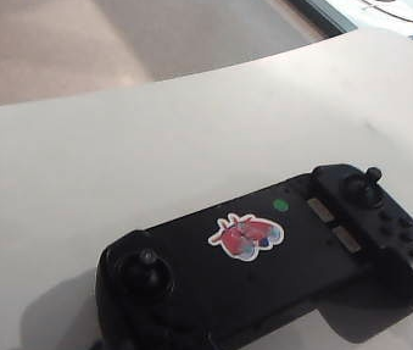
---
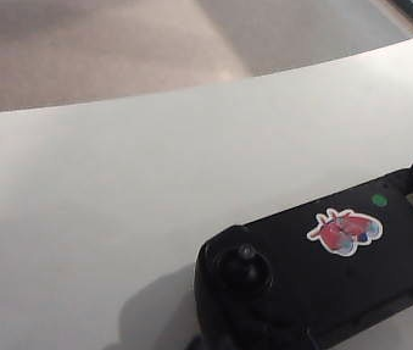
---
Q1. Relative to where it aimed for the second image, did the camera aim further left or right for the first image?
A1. right

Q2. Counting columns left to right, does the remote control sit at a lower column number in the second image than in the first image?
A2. no

